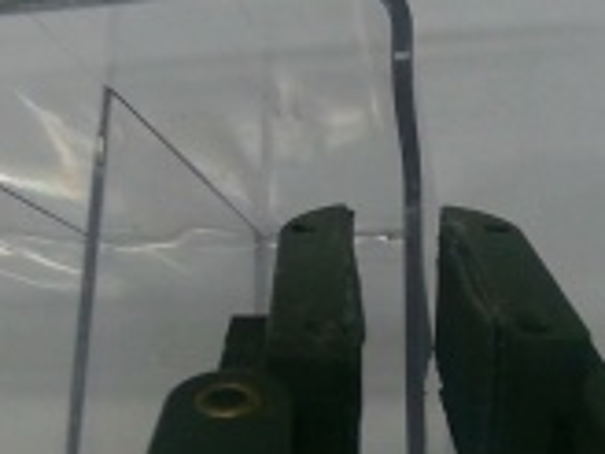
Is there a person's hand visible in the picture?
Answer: No, there isn't.
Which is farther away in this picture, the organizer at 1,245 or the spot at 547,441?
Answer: the organizer at 1,245
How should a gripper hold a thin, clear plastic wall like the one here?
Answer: Gently, to avoid cracking or scratching it.
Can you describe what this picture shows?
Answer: Two dark gripper fingers sit on either side of the edge of a clear plastic wall, with more transparent panels and a plain grey background behind them.
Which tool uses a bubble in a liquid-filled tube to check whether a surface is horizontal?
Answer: A spirit level.
